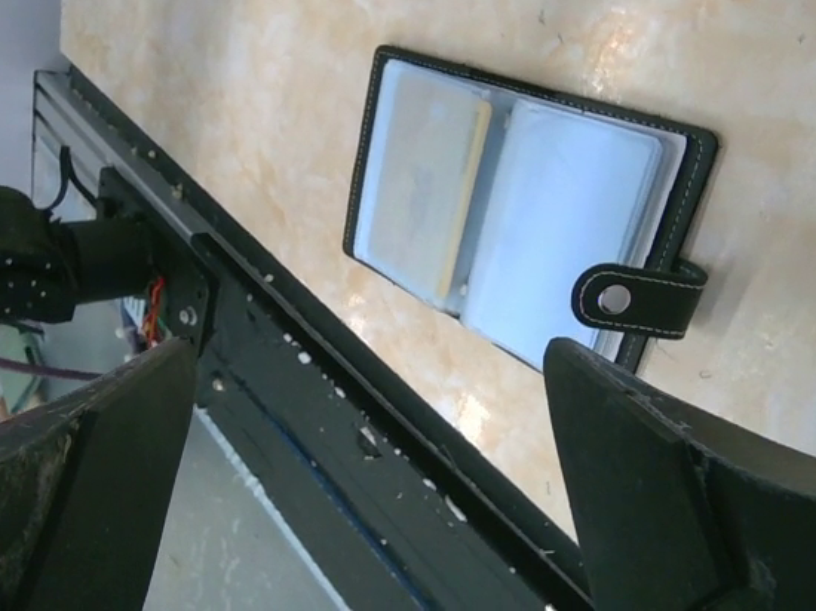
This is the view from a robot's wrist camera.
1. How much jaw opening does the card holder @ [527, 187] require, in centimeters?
10.0
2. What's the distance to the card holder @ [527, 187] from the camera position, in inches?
9.4
